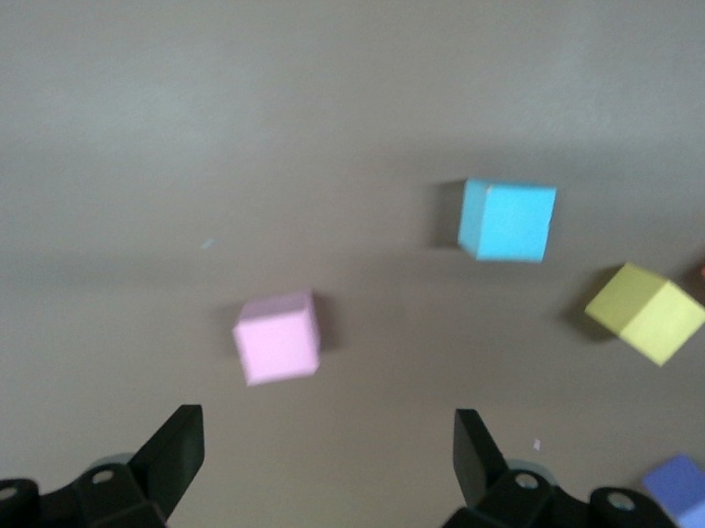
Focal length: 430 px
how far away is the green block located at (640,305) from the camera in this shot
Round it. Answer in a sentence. Seen from the camera, the green block located at (640,305) lies at a depth of 16 inches.
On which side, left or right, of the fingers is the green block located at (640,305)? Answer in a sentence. Relative to the gripper, the green block located at (640,305) is on the right.
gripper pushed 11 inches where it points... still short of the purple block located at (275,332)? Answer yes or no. no
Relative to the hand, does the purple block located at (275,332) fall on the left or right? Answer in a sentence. The purple block located at (275,332) lies to the gripper's left.
